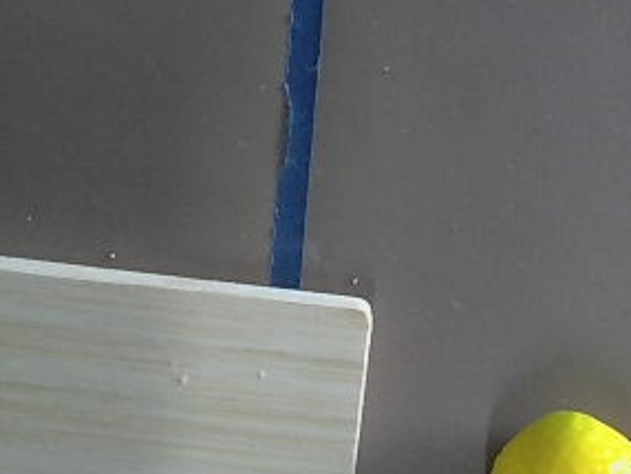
How far does the camera sit from the spot at pixel (318, 67) in meters?

0.32 m

does the camera sit more than 0.14 m from the spot at pixel (409, 307)

yes

Measure the straight-line distance from the spot at pixel (318, 67) to the spot at pixel (409, 307). Give it in meters.

0.08 m

Quick one: depth of the spot at pixel (184, 100) in meters?

0.33 m

Find the distance between the spot at pixel (298, 36) and the camera. Give it in meters.

0.32 m

How far away from the viewer does the spot at pixel (332, 192) sit in meters?

0.33 m

